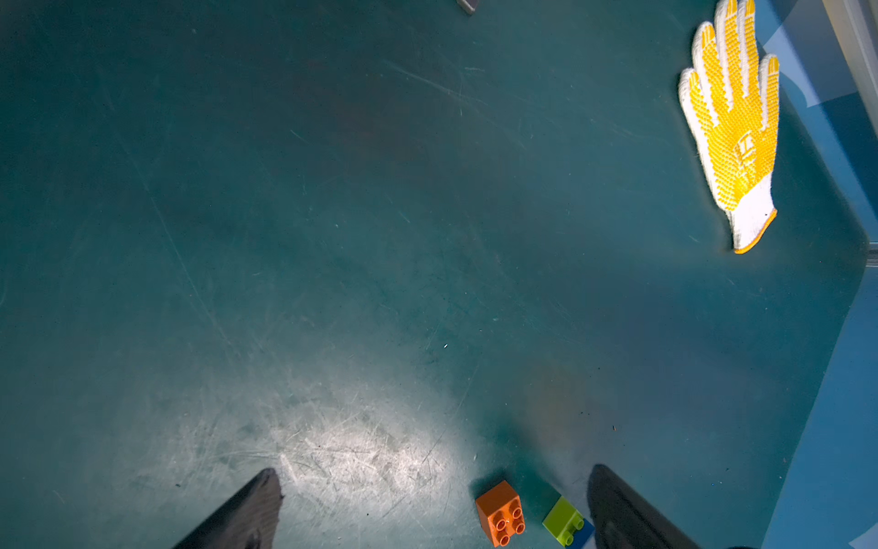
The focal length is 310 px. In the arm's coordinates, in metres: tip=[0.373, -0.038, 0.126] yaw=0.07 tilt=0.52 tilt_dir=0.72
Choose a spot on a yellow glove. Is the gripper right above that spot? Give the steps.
Yellow glove: at (730, 104)
Going straight down, the gripper lands at: (360, 345)
Error right in the image ≈ 0.346 m
Error up in the image ≈ 0.180 m
Image right, in the arm's axes = (cos(yaw), sin(yaw)) = (cos(0.07), sin(0.07)) = (0.998, 0.070)
Image up, in the arm's axes = (-sin(yaw), cos(yaw)) = (-0.070, 0.998)
Move = error right · image right + error up · image up = 0.346 · (0.998, 0.070) + 0.180 · (-0.070, 0.998) = (0.333, 0.204) m
New position = tip + move = (0.373, -0.038) + (0.333, 0.204) = (0.706, 0.166) m
Distance to move = √(0.333² + 0.204²) = 0.391 m
Lined up (within 0.02 m)? 0.391 ≥ 0.02, so no
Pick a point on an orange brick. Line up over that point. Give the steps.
Orange brick: at (501, 517)
Going straight down, the gripper lands at: (360, 345)
Error right in the image ≈ 0.100 m
Error up in the image ≈ -0.140 m
Image right, in the arm's axes = (cos(yaw), sin(yaw)) = (cos(0.07), sin(0.07)) = (0.998, 0.070)
Image up, in the arm's axes = (-sin(yaw), cos(yaw)) = (-0.070, 0.998)
Move = error right · image right + error up · image up = 0.100 · (0.998, 0.070) + (-0.140) · (-0.070, 0.998) = (0.110, -0.133) m
New position = tip + move = (0.373, -0.038) + (0.110, -0.133) = (0.483, -0.171) m
Distance to move = √(0.110² + (-0.133)²) = 0.173 m
Lined up already (within 0.02 m)? 0.173 ≥ 0.02, so no
